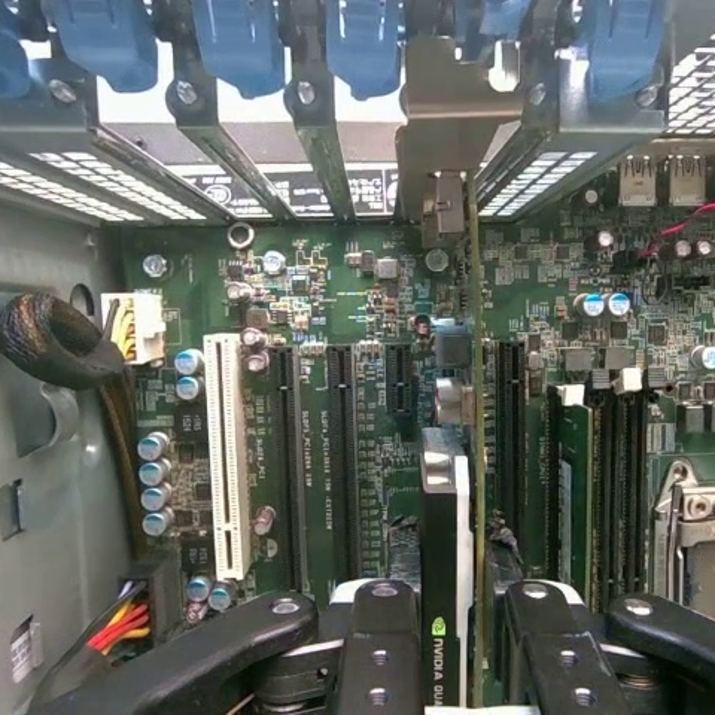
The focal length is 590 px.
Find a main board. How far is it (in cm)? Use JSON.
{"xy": [379, 282], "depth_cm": 21.3}
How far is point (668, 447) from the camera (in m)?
0.225
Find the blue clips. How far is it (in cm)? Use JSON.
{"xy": [362, 39], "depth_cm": 9.0}
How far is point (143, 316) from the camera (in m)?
0.191
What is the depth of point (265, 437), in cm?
21.4
